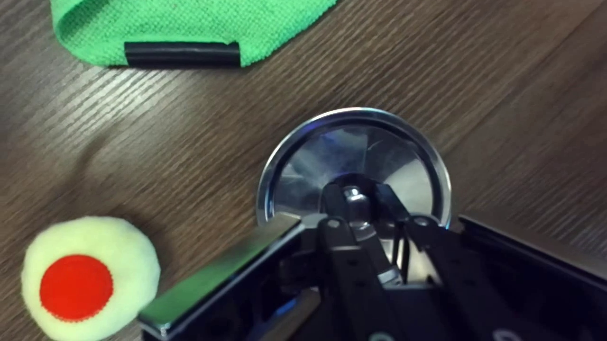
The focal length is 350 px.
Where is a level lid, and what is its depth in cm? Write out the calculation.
Position in the image: (354, 146)
Edges: (265, 165), (446, 168)
Span in the image = sqrt((446 - 265)**2 + (168 - 165)**2) = 181 px
True span ~ 9.5 cm
Distance = focal length * true span / span in the image = 350 * 9.5 / 181 = 18.4 cm
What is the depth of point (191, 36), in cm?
15.9
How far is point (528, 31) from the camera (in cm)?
18.0
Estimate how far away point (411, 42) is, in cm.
17.5
